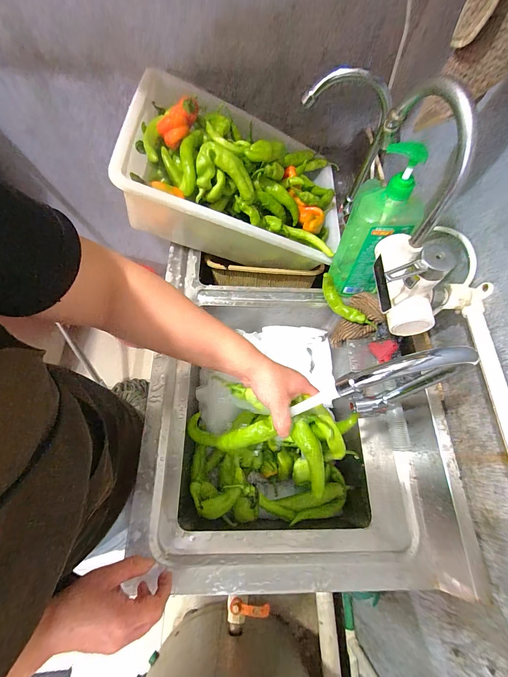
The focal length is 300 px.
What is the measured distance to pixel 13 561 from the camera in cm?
22.1

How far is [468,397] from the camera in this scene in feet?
1.49

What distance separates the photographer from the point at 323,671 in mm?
813

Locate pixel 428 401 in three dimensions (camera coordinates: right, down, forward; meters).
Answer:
(0.295, 0.106, 0.499)

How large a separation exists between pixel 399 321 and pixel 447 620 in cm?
51.4

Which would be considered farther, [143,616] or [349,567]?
[349,567]

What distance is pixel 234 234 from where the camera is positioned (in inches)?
22.89

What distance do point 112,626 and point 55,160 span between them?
1140 millimetres

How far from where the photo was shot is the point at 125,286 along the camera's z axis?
317mm

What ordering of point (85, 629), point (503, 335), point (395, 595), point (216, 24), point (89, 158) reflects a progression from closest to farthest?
point (85, 629)
point (503, 335)
point (216, 24)
point (395, 595)
point (89, 158)

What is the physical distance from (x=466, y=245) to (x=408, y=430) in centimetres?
31.6

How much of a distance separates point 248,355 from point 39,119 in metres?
0.95

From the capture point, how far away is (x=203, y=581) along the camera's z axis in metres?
0.42

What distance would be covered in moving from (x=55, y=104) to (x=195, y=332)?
846 millimetres

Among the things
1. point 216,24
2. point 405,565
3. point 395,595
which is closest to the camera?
point 405,565

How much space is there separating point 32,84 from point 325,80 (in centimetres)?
74.5

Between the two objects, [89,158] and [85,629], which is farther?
[89,158]

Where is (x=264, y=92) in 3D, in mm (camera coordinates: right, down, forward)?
(26, -589, 706)

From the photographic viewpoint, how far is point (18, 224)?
240mm

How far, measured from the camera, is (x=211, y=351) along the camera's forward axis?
36.9 centimetres

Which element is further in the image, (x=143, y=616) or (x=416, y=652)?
(x=416, y=652)

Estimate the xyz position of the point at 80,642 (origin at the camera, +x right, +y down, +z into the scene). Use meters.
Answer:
(-0.176, 0.308, 0.299)

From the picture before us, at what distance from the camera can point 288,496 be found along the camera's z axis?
1.850ft
